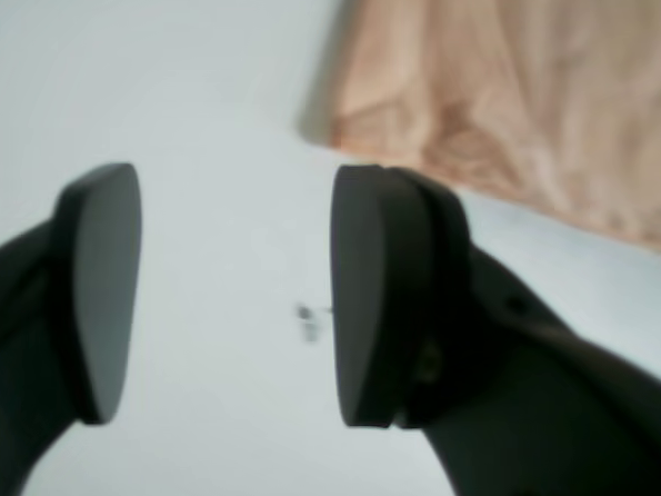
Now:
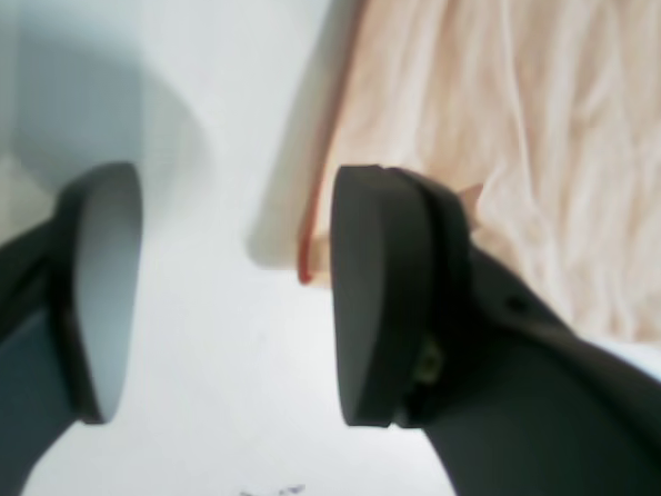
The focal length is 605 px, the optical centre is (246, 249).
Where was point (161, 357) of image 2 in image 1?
[241, 195]
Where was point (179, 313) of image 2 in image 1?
[252, 167]
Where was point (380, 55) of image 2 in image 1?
[384, 7]
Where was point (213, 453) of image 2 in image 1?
[276, 268]
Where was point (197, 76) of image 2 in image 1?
[262, 19]
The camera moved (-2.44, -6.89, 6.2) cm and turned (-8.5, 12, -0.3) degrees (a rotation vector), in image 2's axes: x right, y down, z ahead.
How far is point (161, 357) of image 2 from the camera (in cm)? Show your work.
Same point in image 1: (241, 195)
Lens distortion: small
Without the rotation = (241, 195) rotated by (8.5, -12, 0.3) degrees = (111, 99)
Parallax in y = 99 - 357 = -258 px
Pixels from centre = 99 - 249 = -150 px
Depth = (focal length * move down - pixels from centre * move ahead) / parallax = (605 * (-6.89) - (-150) * 6.2) / (-258) = (-4168.45 - (-930)) / (-258) = -3238.45 / (-258) = 12.6 cm
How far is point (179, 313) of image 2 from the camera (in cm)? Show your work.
Same point in image 1: (252, 167)
Lens distortion: small
Without the rotation = (252, 167) rotated by (8.5, -12, 0.3) degrees = (122, 70)
Parallax in y = 70 - 313 = -243 px
Pixels from centre = 70 - 249 = -179 px
Depth = (focal length * move down - pixels from centre * move ahead) / parallax = (605 * (-6.89) - (-179) * 6.2) / (-243) = (-4168.45 - (-1109.8)) / (-243) = -3058.65 / (-243) = 12.6 cm
